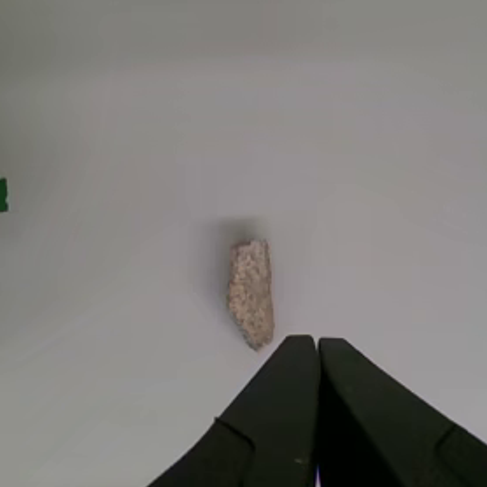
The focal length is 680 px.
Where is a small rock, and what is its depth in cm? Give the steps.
Pixel: (249, 286)
Opposite edges: (246, 242), (253, 347)
Span in pixels = √((253 - 246)² + (347 - 242)²) = 105 px
Physical span ≈ 6.6 cm
Depth = focal length · physical span / span in pixels = 680 · 6.6 / 105 = 42.7 cm
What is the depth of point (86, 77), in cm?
45.0
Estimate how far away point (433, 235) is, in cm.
45.6
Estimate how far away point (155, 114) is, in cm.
45.1
